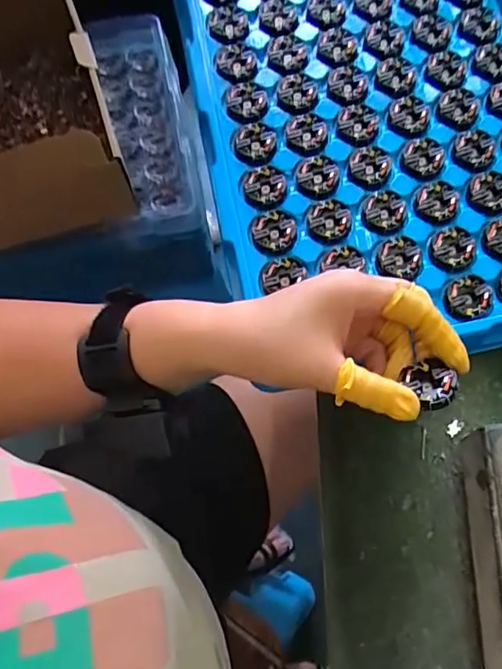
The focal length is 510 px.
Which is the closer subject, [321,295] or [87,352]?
[321,295]

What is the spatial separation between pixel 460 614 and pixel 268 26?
1.535ft

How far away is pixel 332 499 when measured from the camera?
311mm

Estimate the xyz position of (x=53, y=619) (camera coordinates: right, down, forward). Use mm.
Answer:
(-79, 114, 197)

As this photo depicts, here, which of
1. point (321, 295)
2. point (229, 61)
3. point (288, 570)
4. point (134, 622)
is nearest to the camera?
point (134, 622)

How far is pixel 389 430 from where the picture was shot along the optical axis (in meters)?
0.322

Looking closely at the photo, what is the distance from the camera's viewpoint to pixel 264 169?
399 mm

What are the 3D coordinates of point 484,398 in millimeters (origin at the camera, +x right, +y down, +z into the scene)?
(158, 44, 331)

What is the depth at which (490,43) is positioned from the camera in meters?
0.438

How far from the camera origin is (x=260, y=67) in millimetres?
442

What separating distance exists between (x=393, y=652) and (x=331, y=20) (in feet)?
1.562

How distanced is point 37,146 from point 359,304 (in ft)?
1.116

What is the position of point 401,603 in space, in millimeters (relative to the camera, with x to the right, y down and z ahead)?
(90, 162, 281)

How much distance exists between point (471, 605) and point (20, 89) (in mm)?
655

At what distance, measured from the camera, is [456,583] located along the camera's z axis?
283 mm

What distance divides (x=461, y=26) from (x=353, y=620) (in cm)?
46.7

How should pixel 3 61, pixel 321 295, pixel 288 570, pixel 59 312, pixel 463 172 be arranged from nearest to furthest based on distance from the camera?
pixel 321 295, pixel 59 312, pixel 463 172, pixel 3 61, pixel 288 570

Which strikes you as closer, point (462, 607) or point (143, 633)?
point (143, 633)

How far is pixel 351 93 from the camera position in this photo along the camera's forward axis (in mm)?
421

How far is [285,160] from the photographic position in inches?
15.82

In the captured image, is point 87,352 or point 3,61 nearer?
point 87,352

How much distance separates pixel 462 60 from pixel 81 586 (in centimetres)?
46.2

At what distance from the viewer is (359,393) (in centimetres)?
26.2
